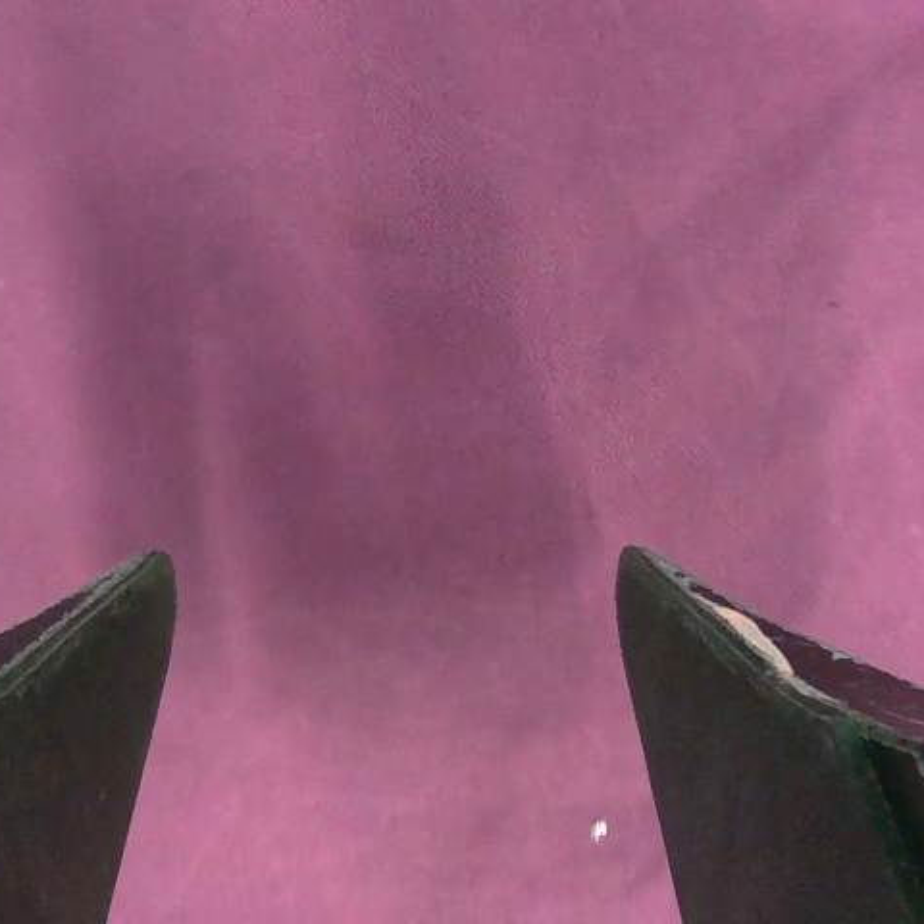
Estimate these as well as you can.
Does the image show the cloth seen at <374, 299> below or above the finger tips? above
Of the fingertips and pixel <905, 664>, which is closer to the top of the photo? the fingertips
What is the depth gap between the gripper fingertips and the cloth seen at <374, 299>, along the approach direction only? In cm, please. approx. 4.1 centimeters
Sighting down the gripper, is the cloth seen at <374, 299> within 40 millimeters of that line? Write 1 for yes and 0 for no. 1
